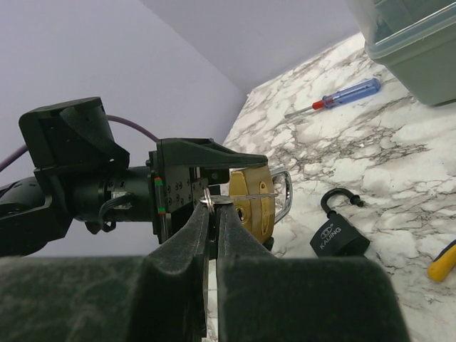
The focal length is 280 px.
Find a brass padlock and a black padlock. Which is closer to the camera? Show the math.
Brass padlock: at (257, 214), depth ~ 18.2 cm
Black padlock: at (338, 239), depth ~ 30.4 cm
Comparison: 18.2 < 30.4
Closer: brass padlock
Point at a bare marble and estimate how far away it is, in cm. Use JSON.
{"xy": [383, 146], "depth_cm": 36.5}
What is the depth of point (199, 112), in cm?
84.3
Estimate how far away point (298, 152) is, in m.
0.505
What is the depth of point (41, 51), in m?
0.634
